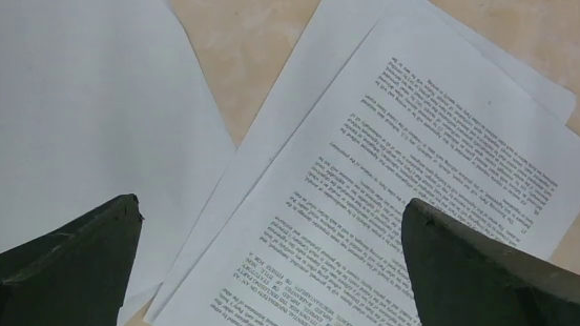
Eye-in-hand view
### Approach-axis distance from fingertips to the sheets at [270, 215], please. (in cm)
Approx. 9.0 cm.

